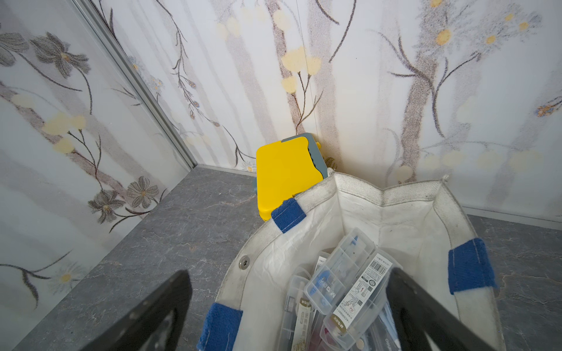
Distance the end effector must still advance to come level with the canvas bag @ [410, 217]? Report lengths in m. Digits only.

0.14

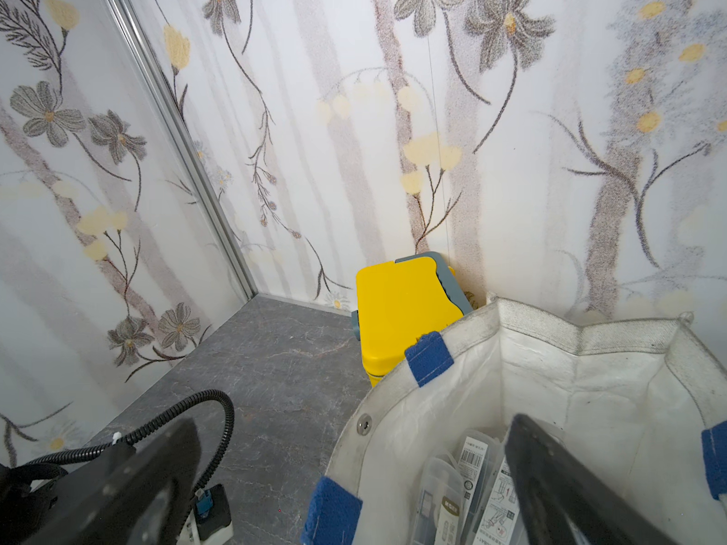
Distance the end effector must still advance to come level with the bag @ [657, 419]? Report lengths in m. Digits only.

0.10

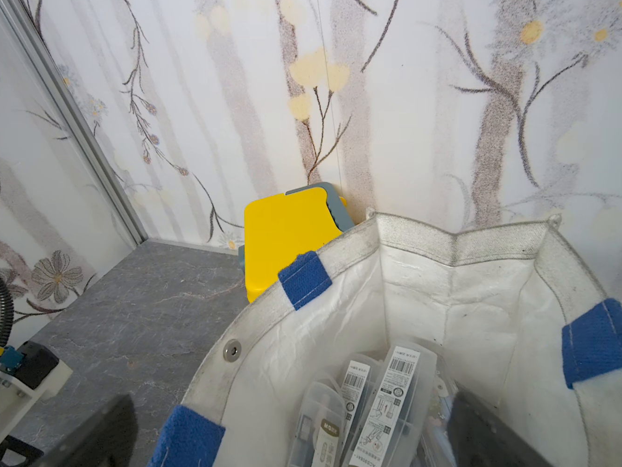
Distance the end effector must still advance to come level with the canvas bag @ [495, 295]? Report lengths in m. Digits only.

0.15

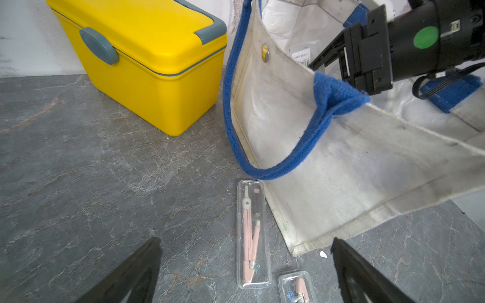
Distance the end effector must still advance to come level with the canvas bag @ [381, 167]? Report lengths in m. Digits only.

0.05

